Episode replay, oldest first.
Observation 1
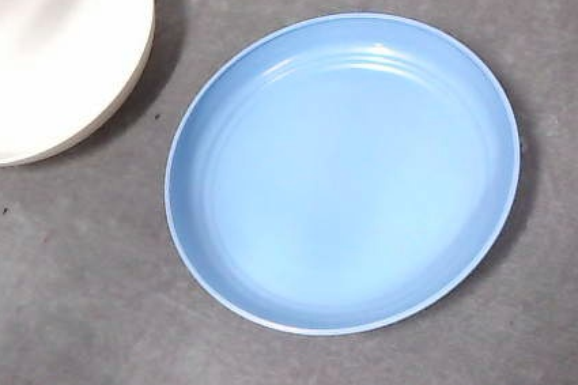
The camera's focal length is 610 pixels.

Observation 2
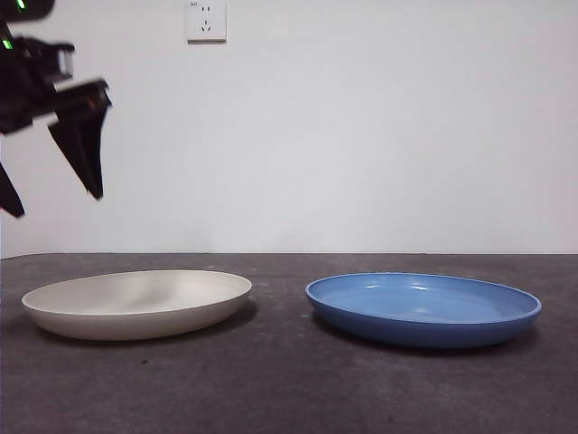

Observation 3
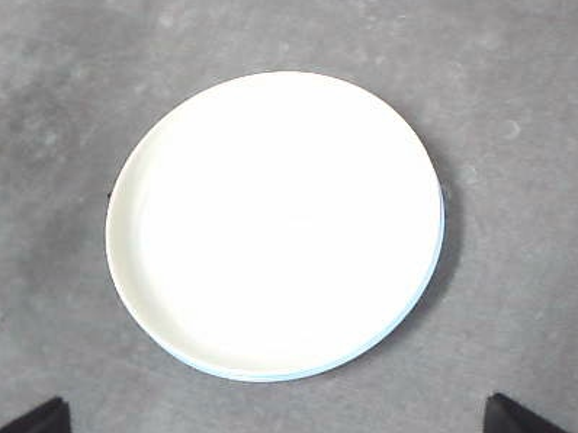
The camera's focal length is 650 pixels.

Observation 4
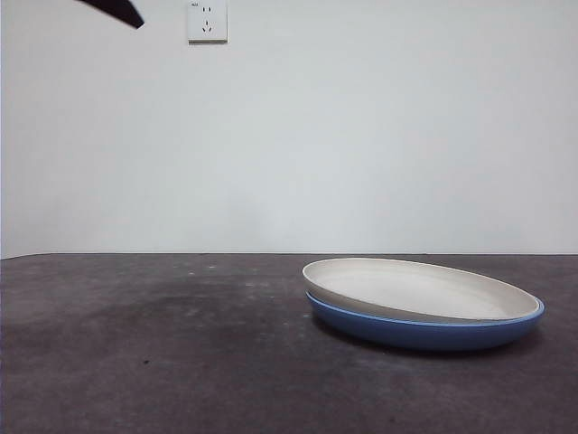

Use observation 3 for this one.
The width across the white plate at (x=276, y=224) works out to 0.203 m.
